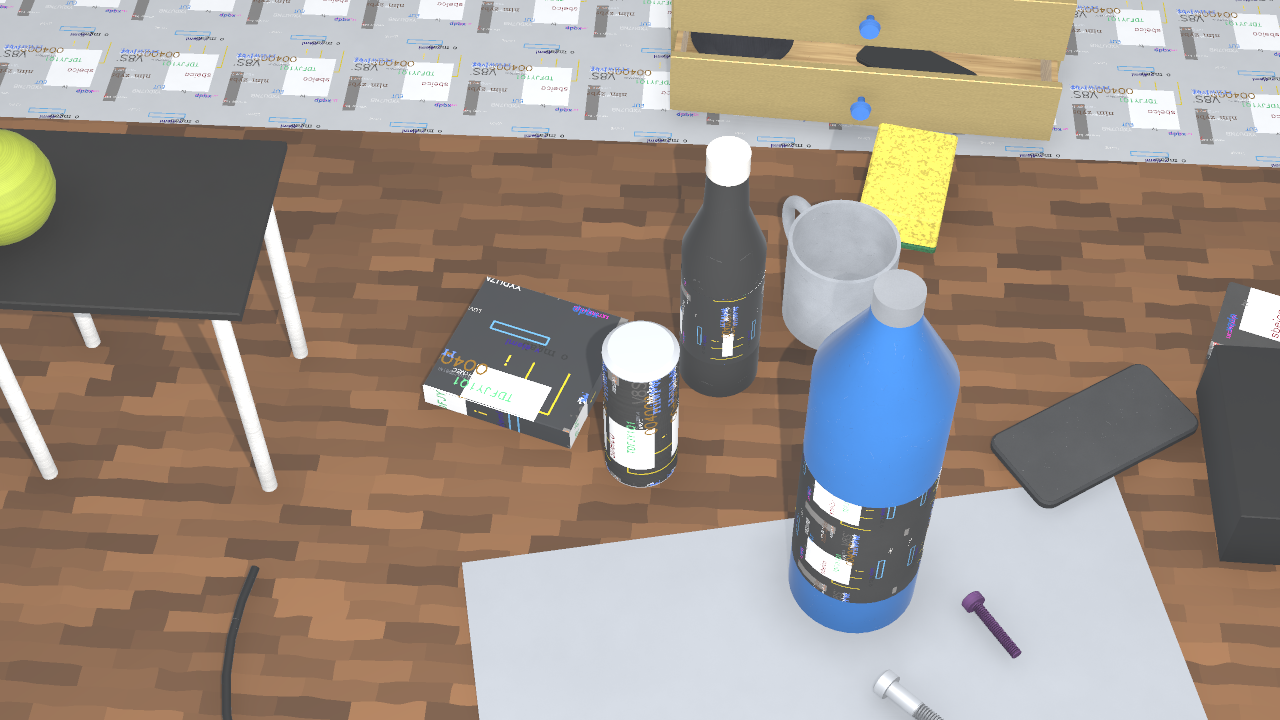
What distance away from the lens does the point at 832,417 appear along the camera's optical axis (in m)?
1.057

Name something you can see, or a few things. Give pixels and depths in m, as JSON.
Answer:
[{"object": "sponge", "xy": [911, 182], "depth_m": 1.438}, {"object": "card", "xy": [1247, 319], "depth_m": 1.398}]

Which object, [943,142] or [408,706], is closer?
[408,706]

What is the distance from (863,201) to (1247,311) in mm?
311

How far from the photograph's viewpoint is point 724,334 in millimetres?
1295

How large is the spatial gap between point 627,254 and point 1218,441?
47.4 cm

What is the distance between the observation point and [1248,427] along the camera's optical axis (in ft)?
4.145

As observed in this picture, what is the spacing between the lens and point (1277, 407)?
1274mm

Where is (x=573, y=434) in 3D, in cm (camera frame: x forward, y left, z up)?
(132.1, 4.9, -5.5)

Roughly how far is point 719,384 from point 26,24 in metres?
1.611

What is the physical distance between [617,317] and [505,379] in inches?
4.02

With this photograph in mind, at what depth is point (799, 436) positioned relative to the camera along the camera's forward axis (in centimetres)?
133.2

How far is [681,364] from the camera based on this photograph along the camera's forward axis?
1.357 metres

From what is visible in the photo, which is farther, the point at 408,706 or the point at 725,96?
the point at 725,96

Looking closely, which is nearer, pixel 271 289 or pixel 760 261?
pixel 760 261

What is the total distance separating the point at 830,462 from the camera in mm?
1089

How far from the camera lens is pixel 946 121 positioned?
2.388 m

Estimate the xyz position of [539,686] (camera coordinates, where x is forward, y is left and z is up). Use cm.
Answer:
(120.3, 6.7, -21.9)
